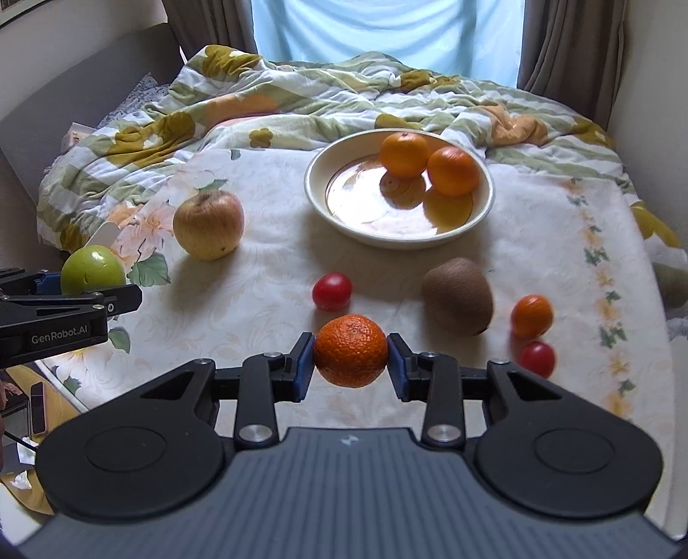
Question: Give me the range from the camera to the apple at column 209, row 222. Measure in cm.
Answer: About 26.7 cm.

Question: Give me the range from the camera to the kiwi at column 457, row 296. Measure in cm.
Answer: About 22.4 cm.

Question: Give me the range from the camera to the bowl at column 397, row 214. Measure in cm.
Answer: About 32.3 cm.

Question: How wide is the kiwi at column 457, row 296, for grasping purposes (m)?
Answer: About 0.051 m.

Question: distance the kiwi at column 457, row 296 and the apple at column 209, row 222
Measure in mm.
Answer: About 217 mm.

